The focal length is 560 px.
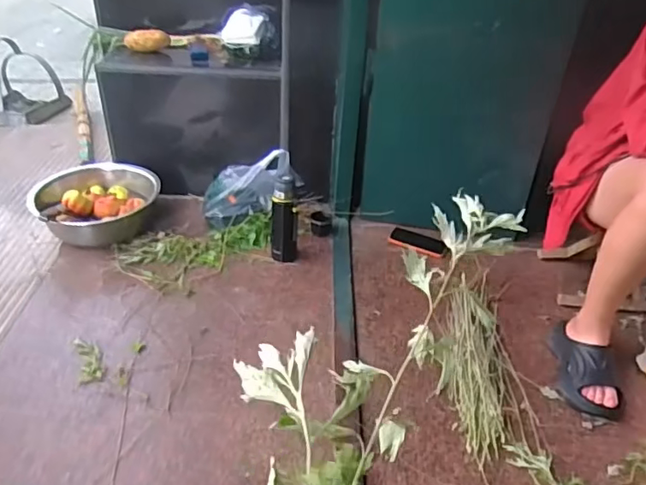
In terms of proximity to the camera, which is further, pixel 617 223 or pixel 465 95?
pixel 465 95

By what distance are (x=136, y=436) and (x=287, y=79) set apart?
1031 millimetres

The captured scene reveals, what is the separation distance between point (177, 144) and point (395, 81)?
3.493ft

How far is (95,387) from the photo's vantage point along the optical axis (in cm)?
121.1

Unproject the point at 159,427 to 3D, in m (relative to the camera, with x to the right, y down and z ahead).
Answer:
(-0.323, 0.365, 1.090)

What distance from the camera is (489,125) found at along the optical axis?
4.951 feet

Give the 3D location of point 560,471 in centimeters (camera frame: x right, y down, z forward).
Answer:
(44.0, 42.6, 102.6)

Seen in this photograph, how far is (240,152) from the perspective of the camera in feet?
8.165

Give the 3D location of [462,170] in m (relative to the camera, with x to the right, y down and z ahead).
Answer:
(0.394, -0.203, 1.596)

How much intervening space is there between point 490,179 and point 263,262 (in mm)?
673

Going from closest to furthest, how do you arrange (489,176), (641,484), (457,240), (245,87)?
(457,240)
(641,484)
(489,176)
(245,87)

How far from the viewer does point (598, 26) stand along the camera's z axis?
55.08 inches

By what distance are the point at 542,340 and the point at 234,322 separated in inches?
28.79

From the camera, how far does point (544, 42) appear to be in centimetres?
137.3

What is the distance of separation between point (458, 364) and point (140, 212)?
1.080 metres

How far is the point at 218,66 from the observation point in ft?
5.694

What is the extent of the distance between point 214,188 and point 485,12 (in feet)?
2.950

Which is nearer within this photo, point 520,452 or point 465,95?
point 520,452

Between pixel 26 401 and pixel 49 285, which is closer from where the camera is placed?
pixel 26 401

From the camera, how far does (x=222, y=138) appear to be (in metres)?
2.413

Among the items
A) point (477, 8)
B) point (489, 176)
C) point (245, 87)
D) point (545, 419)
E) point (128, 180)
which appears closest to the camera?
point (545, 419)

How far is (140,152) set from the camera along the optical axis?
2.078 metres

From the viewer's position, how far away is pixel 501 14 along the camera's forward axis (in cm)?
135.5
